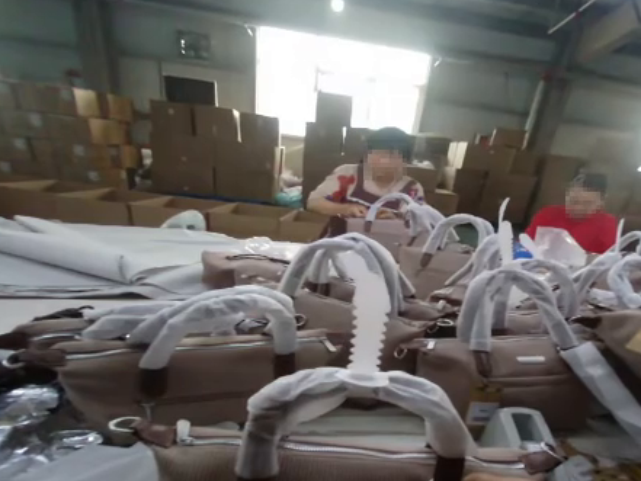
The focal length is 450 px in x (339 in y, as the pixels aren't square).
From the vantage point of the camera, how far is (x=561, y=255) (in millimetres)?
1484

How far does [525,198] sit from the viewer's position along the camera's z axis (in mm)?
5967

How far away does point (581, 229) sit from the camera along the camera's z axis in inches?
81.44

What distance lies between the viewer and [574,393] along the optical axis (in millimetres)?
556

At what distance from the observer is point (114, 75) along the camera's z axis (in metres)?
7.008

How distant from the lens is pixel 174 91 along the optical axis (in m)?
6.782

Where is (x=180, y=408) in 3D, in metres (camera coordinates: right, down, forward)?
(-0.155, 0.250, 0.498)

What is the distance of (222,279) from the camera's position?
1032 millimetres

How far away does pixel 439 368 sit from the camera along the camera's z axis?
1.782ft

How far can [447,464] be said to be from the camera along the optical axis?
274 millimetres
